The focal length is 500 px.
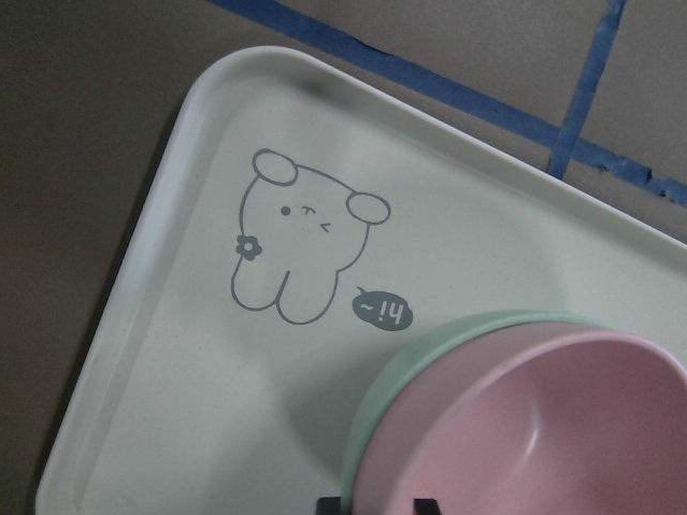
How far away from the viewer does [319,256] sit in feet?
0.681

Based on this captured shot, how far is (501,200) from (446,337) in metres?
0.071

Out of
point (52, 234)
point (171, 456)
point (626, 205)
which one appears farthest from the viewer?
point (626, 205)

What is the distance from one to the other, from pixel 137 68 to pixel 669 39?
0.228m

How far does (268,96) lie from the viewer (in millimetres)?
193

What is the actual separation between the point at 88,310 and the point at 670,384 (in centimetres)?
21.5

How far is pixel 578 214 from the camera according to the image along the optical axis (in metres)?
0.226

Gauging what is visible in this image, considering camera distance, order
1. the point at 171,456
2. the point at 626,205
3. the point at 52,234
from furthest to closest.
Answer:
the point at 626,205, the point at 171,456, the point at 52,234

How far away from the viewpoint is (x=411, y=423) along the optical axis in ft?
0.497

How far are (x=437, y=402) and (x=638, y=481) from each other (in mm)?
107

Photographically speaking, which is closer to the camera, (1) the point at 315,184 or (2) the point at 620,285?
(1) the point at 315,184

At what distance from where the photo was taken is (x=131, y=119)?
186 millimetres

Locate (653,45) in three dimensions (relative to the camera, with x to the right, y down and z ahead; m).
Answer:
(0.139, -0.095, 0.224)

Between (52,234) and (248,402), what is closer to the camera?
(52,234)

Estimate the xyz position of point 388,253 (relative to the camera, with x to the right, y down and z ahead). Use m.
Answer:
(0.019, -0.002, 0.213)

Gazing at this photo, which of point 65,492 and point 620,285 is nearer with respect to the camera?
point 65,492

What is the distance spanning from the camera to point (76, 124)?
0.183 meters

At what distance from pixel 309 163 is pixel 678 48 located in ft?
0.583

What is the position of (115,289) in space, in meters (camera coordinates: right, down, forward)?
(-0.084, 0.012, 0.185)

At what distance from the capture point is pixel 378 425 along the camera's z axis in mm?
161

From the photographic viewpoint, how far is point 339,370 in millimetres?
217

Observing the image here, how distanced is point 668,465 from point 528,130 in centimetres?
14.3

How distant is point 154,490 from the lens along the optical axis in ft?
0.685
